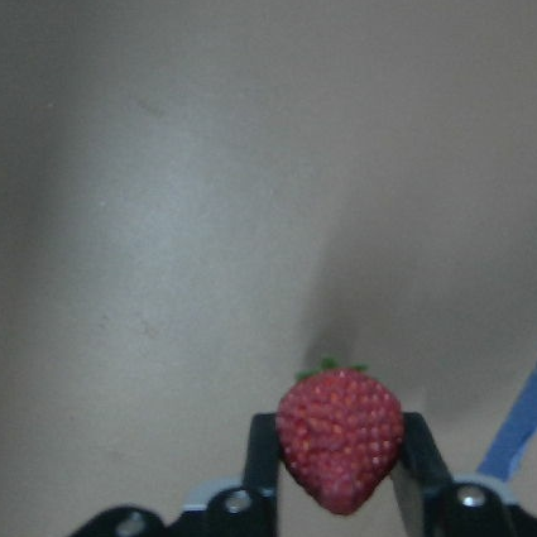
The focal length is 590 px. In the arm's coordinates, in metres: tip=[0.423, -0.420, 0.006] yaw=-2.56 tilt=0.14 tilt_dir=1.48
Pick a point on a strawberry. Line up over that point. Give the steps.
Strawberry: at (339, 421)
Where the gripper would land: (337, 450)
Offset right in the picture ≈ 0.001 m
Offset up in the picture ≈ 0.022 m
Picture right, in the arm's axes = (cos(yaw), sin(yaw)) = (cos(-2.56), sin(-2.56)) = (-0.836, -0.549)
Picture up, in the arm's axes = (-sin(yaw), cos(yaw)) = (0.549, -0.836)
Move = offset right × picture right + offset up × picture up = 0.001 × (-0.836, -0.549) + 0.022 × (0.549, -0.836) = (0.011, -0.019) m
Goal = tip + move = (0.423, -0.420) + (0.011, -0.019) = (0.434, -0.439) m
Distance to move = √(0.011² + (-0.019)²) = 0.022 m
Lined up before the move (within 0.02 m)? 0.022 ≥ 0.02, so no
